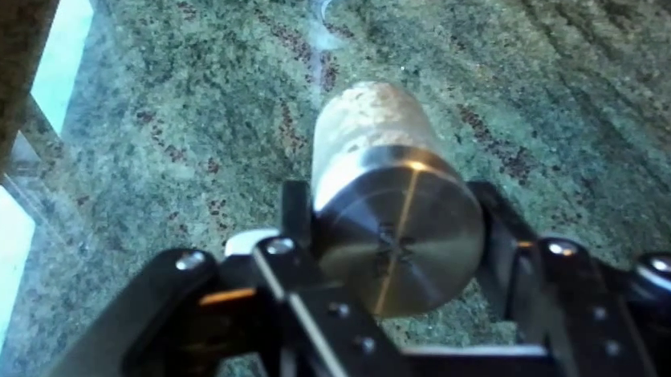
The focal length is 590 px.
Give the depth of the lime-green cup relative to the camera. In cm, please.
No lime-green cup in view, so I can't say.
